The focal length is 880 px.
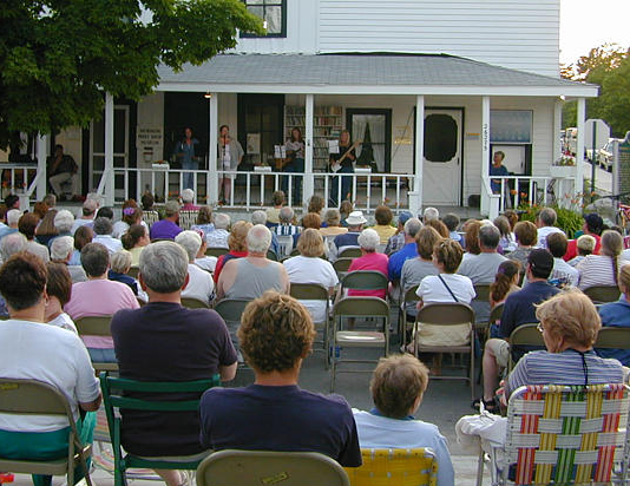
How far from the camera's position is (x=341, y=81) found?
58.3ft

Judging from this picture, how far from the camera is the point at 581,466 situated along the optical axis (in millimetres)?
4230

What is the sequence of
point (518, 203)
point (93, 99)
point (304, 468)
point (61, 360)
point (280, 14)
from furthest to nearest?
point (280, 14)
point (518, 203)
point (93, 99)
point (61, 360)
point (304, 468)

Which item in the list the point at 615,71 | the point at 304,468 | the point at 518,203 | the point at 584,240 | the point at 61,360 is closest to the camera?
the point at 304,468

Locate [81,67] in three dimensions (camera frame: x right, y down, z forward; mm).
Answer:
(-3957, -2976, 14728)

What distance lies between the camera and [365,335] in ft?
26.5

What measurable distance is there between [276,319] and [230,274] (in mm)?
3969

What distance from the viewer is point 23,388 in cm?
409

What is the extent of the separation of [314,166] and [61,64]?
7.83 m

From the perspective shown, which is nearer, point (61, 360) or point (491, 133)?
point (61, 360)

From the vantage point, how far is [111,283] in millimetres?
6346

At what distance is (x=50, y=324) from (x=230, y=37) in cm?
1198

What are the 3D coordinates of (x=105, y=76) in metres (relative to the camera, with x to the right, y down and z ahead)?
(-3.58, -2.85, 14.84)

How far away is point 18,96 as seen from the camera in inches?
546

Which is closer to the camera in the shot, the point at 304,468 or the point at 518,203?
the point at 304,468

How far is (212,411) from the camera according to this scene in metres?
3.52

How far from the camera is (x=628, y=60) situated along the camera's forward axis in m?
51.6

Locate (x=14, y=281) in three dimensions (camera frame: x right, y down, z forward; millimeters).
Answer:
(-1473, 189, 4264)

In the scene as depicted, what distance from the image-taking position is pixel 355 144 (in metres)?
20.4

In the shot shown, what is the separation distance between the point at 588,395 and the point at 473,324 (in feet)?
10.8

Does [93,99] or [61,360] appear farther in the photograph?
[93,99]

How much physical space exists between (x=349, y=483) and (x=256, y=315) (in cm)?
76

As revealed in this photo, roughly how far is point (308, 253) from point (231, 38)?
28.0 feet
